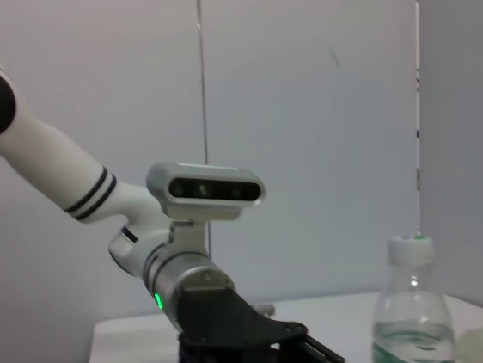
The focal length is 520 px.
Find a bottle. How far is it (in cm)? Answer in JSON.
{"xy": [413, 337], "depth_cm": 37.1}
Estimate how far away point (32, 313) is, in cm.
79.1
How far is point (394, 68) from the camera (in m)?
0.962
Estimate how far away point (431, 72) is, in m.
0.951
